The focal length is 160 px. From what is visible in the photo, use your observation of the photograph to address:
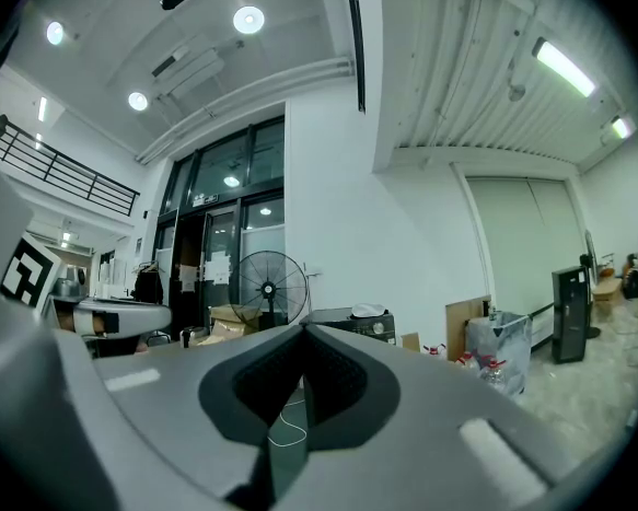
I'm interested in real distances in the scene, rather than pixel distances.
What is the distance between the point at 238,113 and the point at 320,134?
2.217 metres

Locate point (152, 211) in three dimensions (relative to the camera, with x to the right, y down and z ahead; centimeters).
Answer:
(-401.0, -101.8, 282.0)

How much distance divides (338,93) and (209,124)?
9.820 feet

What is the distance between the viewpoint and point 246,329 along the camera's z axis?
1684 millimetres

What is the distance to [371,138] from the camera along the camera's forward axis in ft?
5.037

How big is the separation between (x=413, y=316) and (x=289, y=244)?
156.6 centimetres

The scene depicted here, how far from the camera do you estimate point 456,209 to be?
1.628m

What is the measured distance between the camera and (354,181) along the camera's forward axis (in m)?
1.904

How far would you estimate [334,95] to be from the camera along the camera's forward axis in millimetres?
2241

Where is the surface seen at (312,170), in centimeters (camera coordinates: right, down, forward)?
(-7.6, -113.2, 203.6)

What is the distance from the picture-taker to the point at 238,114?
8.559 feet

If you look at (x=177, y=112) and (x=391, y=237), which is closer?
(x=391, y=237)

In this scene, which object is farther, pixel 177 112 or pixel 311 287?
pixel 177 112

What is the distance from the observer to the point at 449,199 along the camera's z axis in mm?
1661

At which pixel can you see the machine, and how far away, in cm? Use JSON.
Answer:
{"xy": [358, 323], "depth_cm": 94.9}

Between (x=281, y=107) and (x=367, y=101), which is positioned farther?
(x=281, y=107)

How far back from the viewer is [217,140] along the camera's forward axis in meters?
3.032

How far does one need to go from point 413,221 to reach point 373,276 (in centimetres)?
75.7
